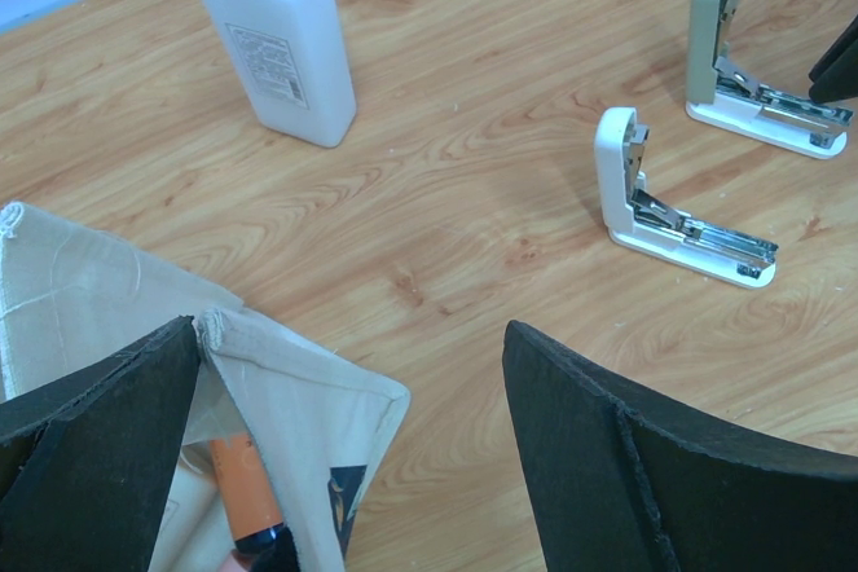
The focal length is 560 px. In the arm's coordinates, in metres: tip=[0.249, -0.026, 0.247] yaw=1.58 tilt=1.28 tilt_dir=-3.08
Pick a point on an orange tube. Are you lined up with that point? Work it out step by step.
Orange tube: at (242, 475)
Where the gripper would land if lowered vertically: (406, 430)
Gap right in the image ~ -0.094 m
Gap up in the image ~ -0.030 m
Image right, in the arm's axes = (cos(yaw), sin(yaw)) = (cos(1.58), sin(1.58)) = (-0.009, 1.000)
Image up, in the arm's axes = (-sin(yaw), cos(yaw)) = (-1.000, -0.009)
Move = gap right * image right + gap up * image up = -0.094 * (-0.009, 1.000) + (-0.030) * (-1.000, -0.009) = (0.031, -0.094) m
Goal = tip + move = (0.249, -0.026) + (0.031, -0.094) = (0.280, -0.120) m
Distance to move = sqrt(0.031**2 + (-0.094)**2) = 0.099 m
Lined up (within 0.02 m)? 0.099 >= 0.02, so no
